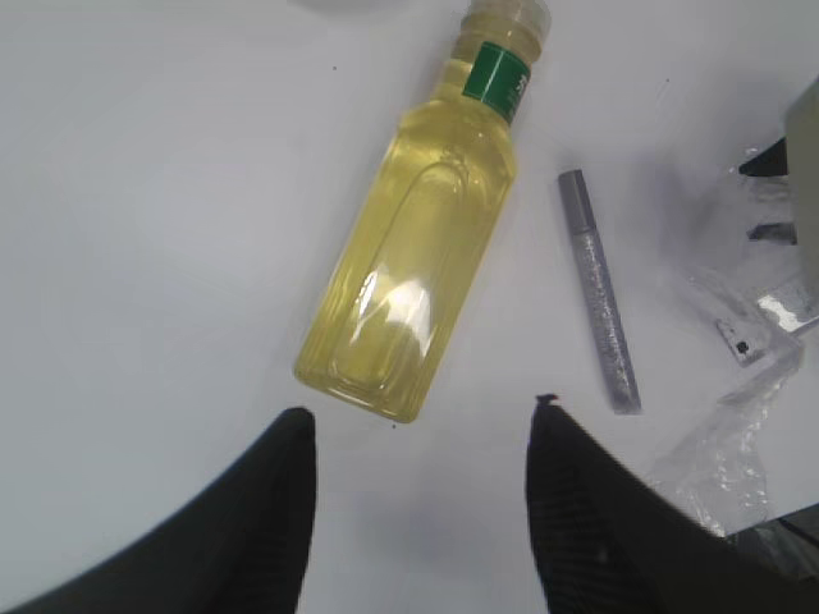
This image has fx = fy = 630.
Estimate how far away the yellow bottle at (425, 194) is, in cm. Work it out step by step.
Actual size ≈ 5.7 cm
Endpoints: (378, 175), (495, 223)
Apparent size = √((495 - 378)² + (223 - 175)²) = 126 px
Distance from the camera = focal length × actual size / apparent size = 630 × 5.7 / 126 = 28.5 cm
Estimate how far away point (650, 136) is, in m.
0.343
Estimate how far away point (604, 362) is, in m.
0.331
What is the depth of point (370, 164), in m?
0.328
